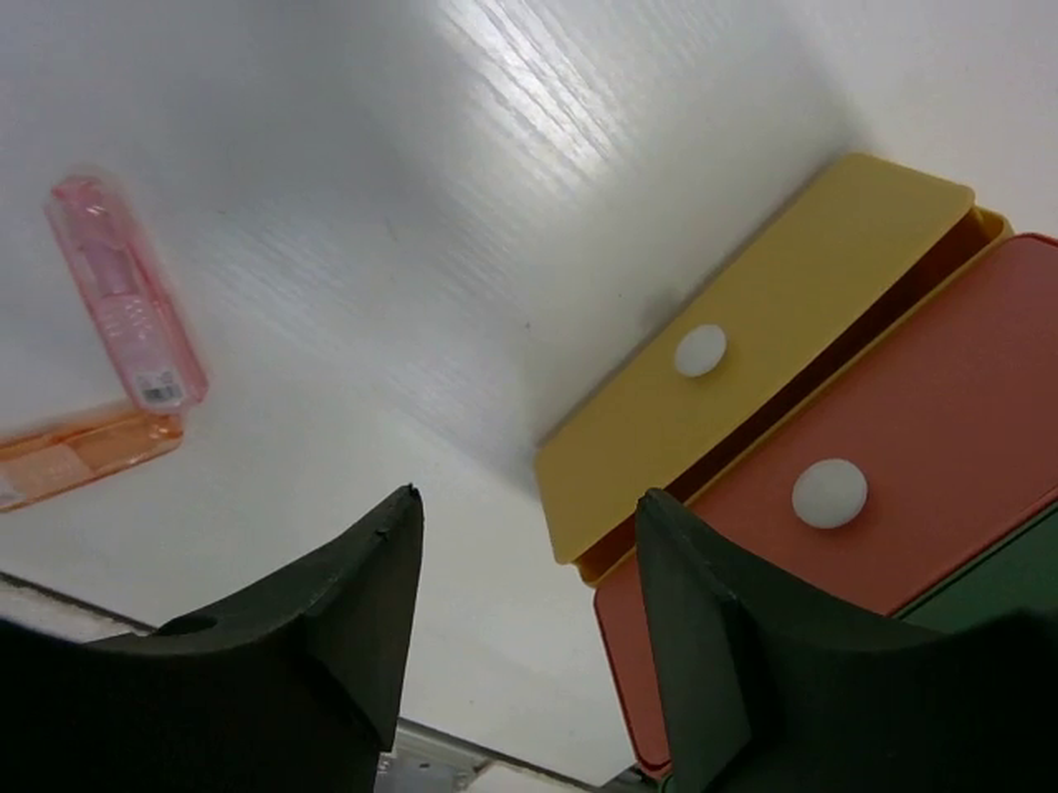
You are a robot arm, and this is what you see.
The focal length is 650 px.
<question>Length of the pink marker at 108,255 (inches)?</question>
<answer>3.5 inches</answer>
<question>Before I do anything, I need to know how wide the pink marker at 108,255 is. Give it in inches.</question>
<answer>1.0 inches</answer>
